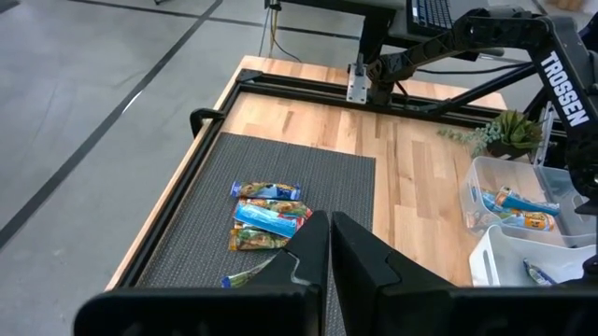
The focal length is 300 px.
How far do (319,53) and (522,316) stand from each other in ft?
9.129

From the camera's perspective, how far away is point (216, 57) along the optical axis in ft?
8.133

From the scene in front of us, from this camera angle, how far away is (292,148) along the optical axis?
676 millimetres

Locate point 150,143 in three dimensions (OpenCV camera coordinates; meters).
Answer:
(-0.904, -0.166, 1.807)

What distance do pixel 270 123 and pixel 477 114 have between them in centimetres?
53.7

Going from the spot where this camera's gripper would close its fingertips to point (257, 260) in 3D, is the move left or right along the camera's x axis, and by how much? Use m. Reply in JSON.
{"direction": "left", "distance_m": 0.084}

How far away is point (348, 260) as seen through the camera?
7.9 cm

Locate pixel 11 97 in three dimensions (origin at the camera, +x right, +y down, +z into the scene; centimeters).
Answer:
(-195.7, -49.6, 202.2)

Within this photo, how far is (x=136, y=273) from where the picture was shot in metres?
0.468

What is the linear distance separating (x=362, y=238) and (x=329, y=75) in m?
0.851

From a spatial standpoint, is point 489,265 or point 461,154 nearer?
point 489,265

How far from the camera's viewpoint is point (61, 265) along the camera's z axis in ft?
4.253

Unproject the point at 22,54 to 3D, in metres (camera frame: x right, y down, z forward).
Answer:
(-2.187, -0.914, 2.351)

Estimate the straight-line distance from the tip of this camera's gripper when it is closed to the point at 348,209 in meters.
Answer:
0.480

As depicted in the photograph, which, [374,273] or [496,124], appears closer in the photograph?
[374,273]

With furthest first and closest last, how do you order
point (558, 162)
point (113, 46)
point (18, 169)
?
point (113, 46) > point (18, 169) > point (558, 162)

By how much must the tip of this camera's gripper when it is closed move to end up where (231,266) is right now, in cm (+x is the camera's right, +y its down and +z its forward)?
(-12.5, 13.7, 38.5)

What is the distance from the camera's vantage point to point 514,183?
648 millimetres

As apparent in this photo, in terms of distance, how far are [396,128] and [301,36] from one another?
7.755ft

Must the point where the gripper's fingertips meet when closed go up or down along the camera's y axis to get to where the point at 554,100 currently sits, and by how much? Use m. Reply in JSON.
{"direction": "up", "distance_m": 0.106}

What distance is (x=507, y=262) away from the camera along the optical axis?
20.30 inches

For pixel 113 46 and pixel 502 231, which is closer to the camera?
pixel 502 231

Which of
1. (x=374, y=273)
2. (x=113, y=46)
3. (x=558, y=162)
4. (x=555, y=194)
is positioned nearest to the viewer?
(x=374, y=273)

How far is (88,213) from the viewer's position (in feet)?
4.839

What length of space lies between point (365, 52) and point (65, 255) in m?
1.509

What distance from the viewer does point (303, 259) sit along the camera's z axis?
0.225ft

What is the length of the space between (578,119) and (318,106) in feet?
1.721
